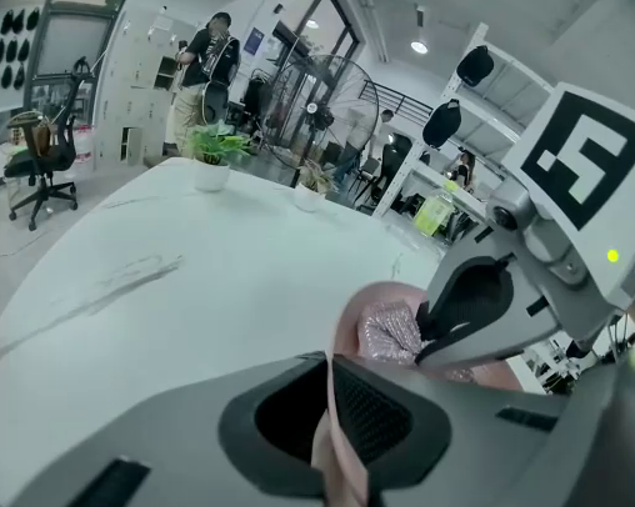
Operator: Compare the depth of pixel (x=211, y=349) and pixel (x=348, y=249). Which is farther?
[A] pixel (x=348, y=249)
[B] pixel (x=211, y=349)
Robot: [A] pixel (x=348, y=249)
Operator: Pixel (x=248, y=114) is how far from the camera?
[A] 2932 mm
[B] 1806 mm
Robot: [A] 2932 mm
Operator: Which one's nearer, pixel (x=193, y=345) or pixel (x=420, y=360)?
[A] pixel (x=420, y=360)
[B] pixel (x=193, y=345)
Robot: [B] pixel (x=193, y=345)
